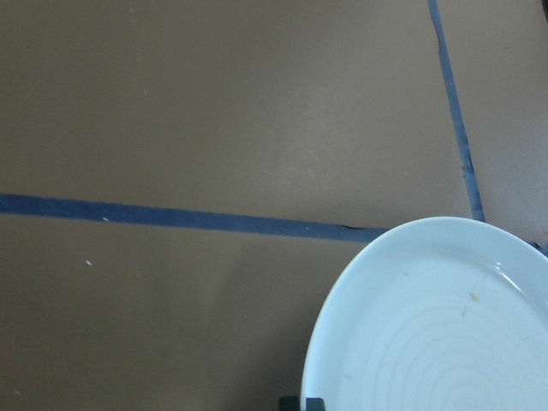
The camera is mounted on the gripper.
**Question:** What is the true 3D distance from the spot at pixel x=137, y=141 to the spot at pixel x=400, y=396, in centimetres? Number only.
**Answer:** 18.6

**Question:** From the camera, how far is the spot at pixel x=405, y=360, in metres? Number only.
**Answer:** 0.198

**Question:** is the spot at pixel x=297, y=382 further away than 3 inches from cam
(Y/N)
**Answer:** Y.

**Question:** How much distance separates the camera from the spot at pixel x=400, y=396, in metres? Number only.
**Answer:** 0.193

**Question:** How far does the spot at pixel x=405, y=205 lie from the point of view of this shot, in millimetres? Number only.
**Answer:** 258

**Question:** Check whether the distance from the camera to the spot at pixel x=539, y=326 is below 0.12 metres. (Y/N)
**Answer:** N.

